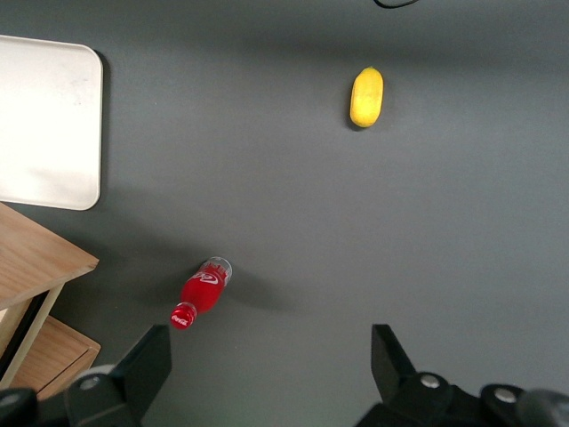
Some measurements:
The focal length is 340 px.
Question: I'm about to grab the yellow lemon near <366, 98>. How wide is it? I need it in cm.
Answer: Approximately 4.8 centimetres.

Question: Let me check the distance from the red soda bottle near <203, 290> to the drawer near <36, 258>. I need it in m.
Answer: Approximately 0.198 metres.

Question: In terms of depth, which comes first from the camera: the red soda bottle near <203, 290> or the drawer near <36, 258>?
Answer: The drawer.

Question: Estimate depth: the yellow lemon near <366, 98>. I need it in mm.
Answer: Approximately 510 millimetres.

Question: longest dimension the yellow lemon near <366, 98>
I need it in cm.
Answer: Approximately 9.1 centimetres.

